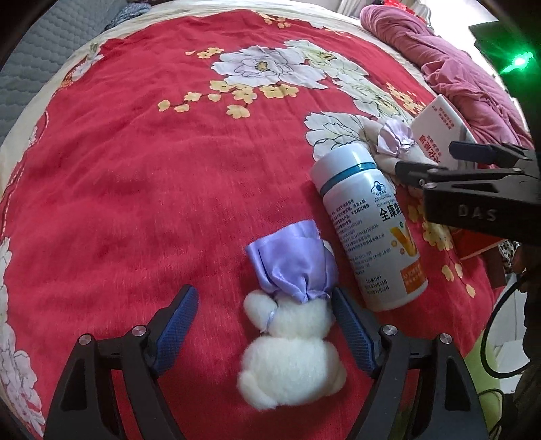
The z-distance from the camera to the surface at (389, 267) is 106 mm.
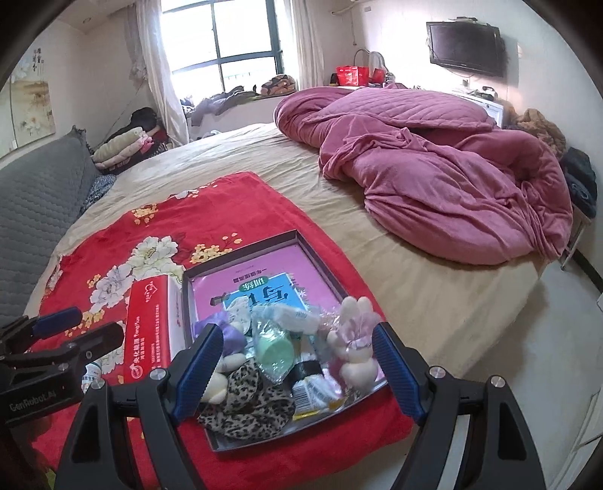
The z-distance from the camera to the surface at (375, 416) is 216 mm.
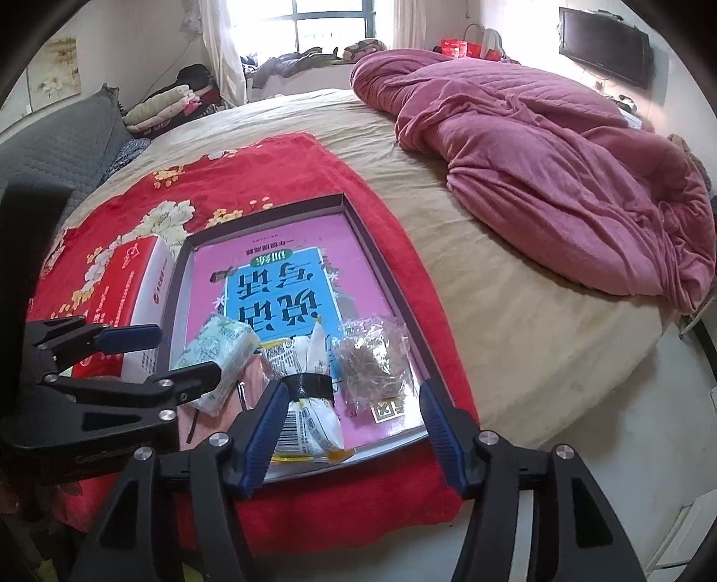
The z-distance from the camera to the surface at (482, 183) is 313 mm.
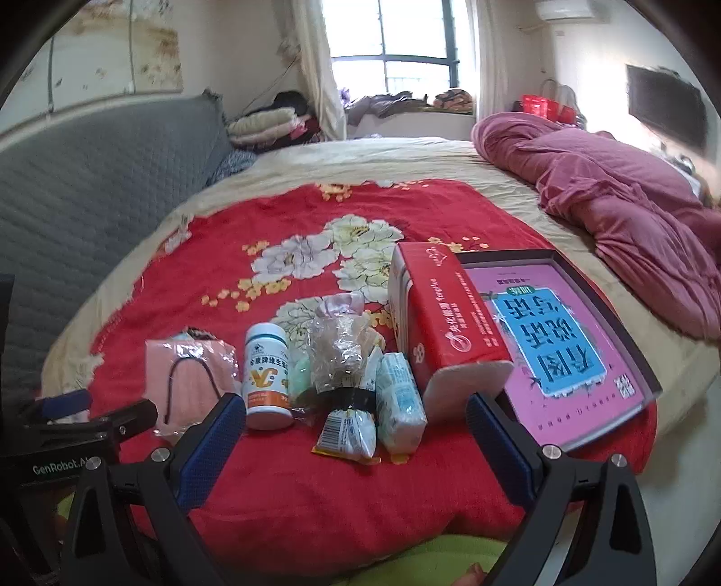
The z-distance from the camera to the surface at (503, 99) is 2059 mm.
